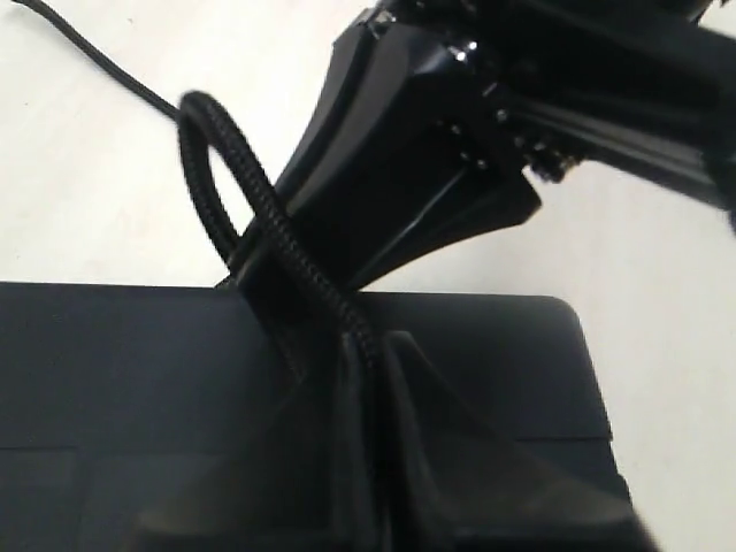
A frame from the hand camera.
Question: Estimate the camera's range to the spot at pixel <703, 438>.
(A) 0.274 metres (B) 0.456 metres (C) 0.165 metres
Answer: A

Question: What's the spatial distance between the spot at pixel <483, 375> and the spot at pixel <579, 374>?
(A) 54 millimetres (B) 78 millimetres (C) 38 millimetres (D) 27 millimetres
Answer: C

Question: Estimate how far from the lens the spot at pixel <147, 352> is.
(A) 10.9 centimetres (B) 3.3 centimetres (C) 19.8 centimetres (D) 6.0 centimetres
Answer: C

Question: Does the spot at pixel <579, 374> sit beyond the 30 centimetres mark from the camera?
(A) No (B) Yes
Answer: A

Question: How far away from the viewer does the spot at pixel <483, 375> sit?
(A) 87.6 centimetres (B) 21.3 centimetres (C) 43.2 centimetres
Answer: B

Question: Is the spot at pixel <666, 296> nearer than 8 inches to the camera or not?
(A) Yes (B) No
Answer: B

